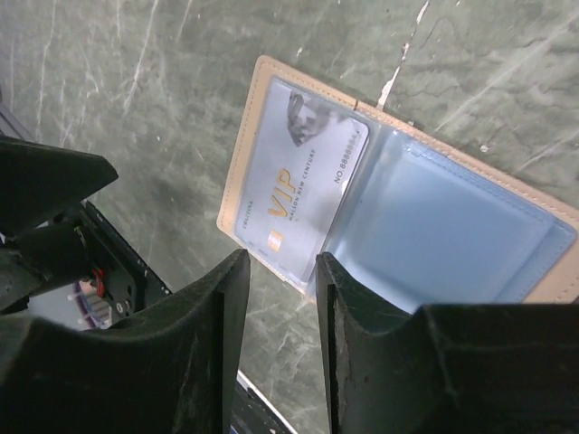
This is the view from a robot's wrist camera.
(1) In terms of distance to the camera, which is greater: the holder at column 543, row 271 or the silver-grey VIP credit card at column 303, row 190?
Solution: the silver-grey VIP credit card
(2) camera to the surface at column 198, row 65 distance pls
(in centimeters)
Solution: 20.9 cm
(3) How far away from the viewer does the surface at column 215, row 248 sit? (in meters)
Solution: 0.240 m
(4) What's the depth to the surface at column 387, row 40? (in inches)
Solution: 5.4 in
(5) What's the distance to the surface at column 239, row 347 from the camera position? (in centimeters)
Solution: 13.5 cm
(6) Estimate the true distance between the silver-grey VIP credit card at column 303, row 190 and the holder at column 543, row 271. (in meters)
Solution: 0.100 m
